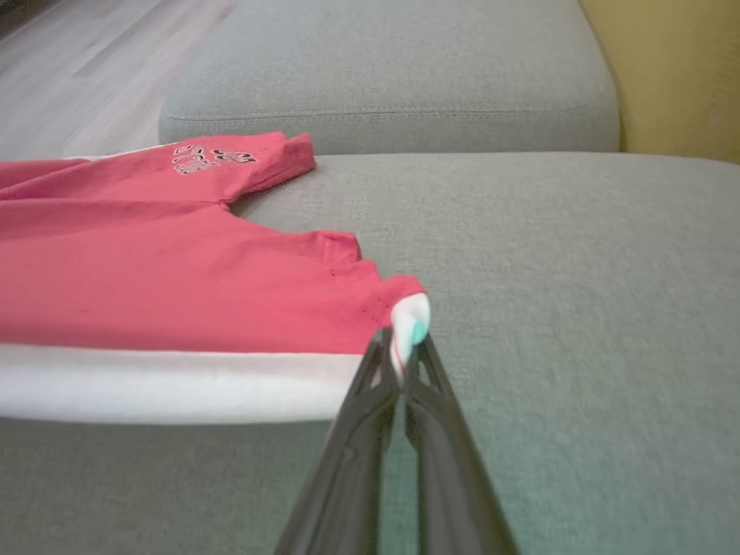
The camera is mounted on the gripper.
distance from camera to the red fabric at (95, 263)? 21.6 cm.
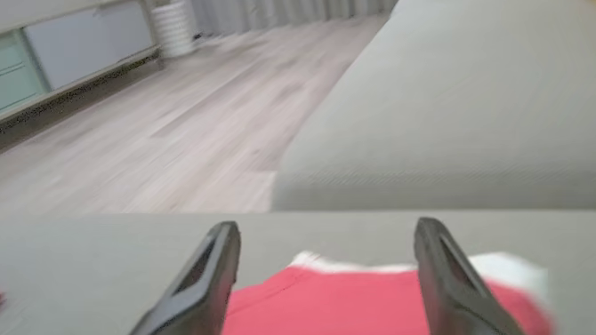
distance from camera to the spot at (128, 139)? 187.1 cm.
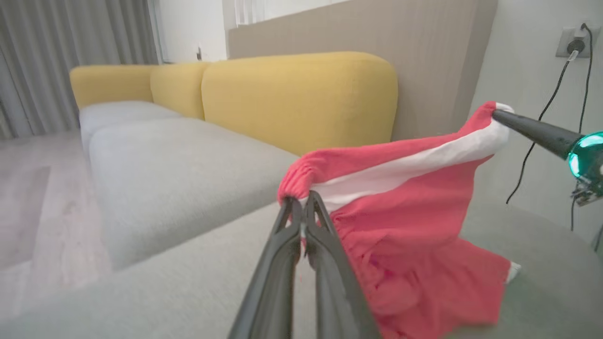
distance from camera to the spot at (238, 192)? 55.7 cm.
